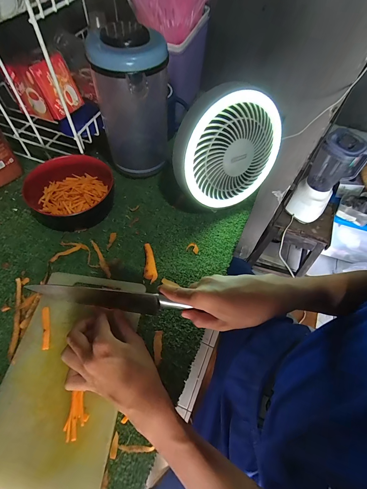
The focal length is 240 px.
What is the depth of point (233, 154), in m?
0.368
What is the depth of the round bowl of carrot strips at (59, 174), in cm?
44.1
